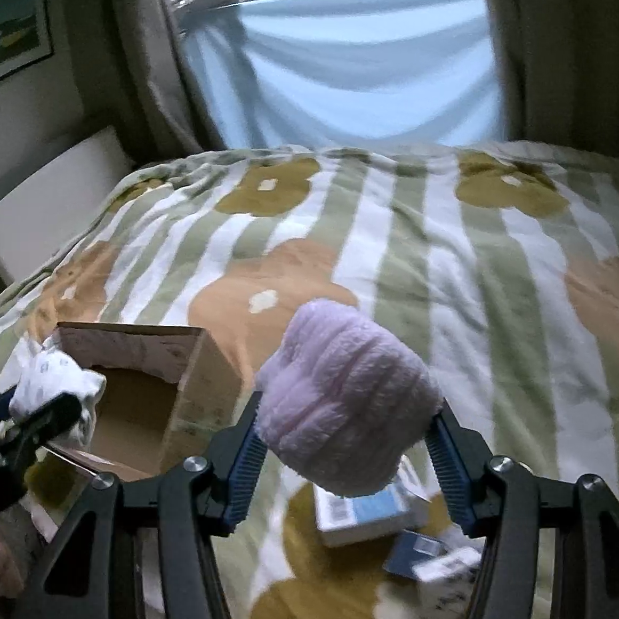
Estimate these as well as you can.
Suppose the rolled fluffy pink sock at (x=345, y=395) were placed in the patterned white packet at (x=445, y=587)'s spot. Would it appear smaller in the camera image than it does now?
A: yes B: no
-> A
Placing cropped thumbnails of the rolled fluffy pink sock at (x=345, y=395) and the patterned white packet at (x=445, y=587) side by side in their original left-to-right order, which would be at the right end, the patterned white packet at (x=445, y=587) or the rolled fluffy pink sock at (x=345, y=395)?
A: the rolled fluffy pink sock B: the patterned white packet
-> B
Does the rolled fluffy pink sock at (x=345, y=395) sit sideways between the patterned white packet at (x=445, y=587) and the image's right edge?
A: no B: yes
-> A
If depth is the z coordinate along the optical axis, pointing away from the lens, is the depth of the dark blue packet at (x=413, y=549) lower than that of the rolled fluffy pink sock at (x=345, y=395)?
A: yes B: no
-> B
